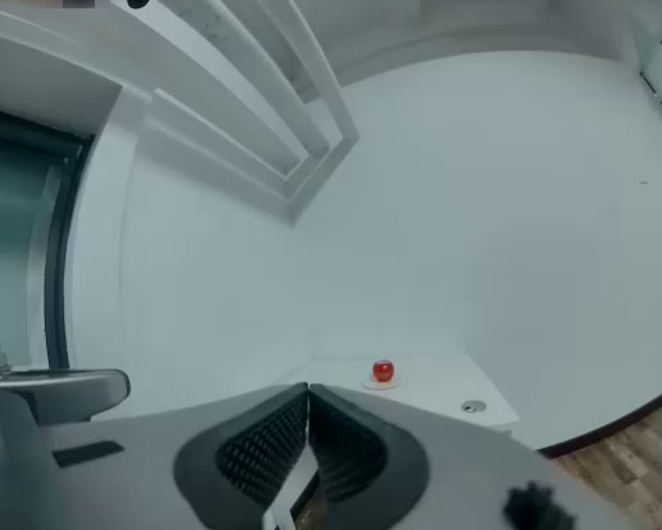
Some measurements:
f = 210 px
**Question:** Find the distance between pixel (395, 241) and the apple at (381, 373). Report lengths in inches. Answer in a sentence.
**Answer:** It's about 24.4 inches.

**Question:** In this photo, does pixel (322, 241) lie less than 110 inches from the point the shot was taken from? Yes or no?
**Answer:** Yes

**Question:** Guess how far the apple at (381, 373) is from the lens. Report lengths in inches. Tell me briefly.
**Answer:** Depth: 27.5 inches.

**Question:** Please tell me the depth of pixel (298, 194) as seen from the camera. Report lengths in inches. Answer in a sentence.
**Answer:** It's about 49.8 inches away.

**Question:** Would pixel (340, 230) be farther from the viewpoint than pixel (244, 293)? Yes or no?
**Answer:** Yes

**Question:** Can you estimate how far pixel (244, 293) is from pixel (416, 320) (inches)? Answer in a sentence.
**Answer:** That's roughly 30.9 inches.

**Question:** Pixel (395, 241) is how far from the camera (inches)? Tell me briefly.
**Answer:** Close to 40.8 inches.

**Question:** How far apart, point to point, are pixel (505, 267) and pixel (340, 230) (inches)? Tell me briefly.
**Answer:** Around 32.8 inches.

